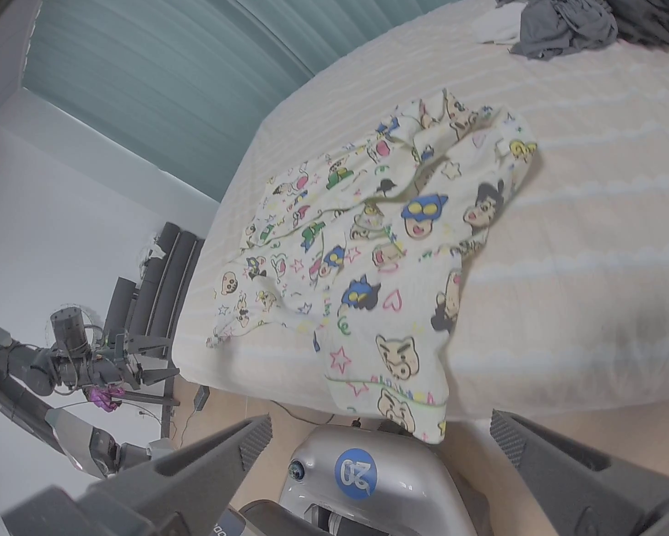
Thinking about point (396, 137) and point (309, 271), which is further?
point (309, 271)

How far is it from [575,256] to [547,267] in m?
0.03

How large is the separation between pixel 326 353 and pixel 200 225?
8.411 feet

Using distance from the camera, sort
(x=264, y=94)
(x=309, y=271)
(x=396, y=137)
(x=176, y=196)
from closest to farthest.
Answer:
1. (x=396, y=137)
2. (x=309, y=271)
3. (x=264, y=94)
4. (x=176, y=196)

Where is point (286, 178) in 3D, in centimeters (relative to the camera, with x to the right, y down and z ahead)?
(-12.3, -22.5, 59.2)

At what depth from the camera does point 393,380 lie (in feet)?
0.65

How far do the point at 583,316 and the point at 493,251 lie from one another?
0.10m

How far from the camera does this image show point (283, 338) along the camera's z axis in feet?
1.10

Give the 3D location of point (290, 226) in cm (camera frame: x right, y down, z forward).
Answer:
(-8.3, -7.9, 45.5)

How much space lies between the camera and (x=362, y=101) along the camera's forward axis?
21.17 inches

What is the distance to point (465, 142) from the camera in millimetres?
245

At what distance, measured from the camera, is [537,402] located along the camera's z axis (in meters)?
0.12

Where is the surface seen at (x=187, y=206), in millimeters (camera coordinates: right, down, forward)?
(-1505, -652, 2268)

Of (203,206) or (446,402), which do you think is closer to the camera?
(446,402)

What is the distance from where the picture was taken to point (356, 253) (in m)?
0.30

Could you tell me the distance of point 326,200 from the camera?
0.41m

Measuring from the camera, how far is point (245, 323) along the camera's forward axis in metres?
0.42

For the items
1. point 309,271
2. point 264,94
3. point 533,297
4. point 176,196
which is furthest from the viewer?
point 176,196

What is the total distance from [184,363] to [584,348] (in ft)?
2.84

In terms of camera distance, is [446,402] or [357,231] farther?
[357,231]

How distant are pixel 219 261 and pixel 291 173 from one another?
1.117ft

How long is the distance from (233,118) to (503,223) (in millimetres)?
2085

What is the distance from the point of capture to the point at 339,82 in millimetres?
769
